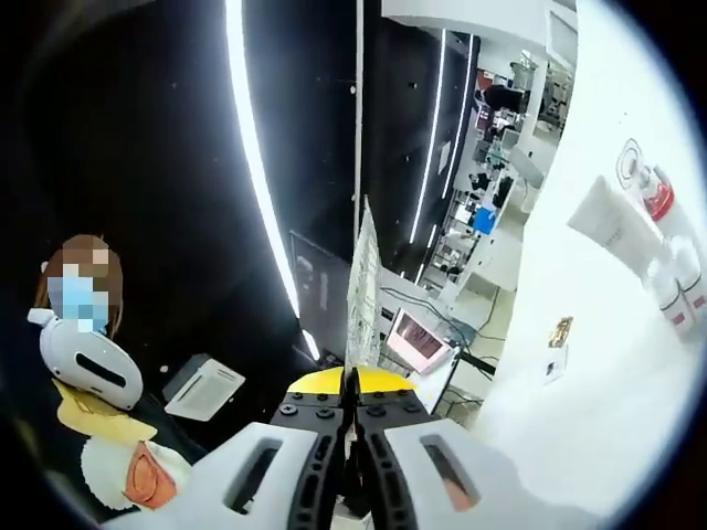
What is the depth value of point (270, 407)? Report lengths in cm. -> 408.5 centimetres.
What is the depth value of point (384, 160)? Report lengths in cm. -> 347.0 centimetres.
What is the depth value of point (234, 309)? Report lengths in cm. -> 248.8 centimetres.
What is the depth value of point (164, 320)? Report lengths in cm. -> 174.1 centimetres.
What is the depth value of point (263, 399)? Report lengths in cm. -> 374.2 centimetres.
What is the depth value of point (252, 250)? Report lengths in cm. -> 237.1 centimetres.
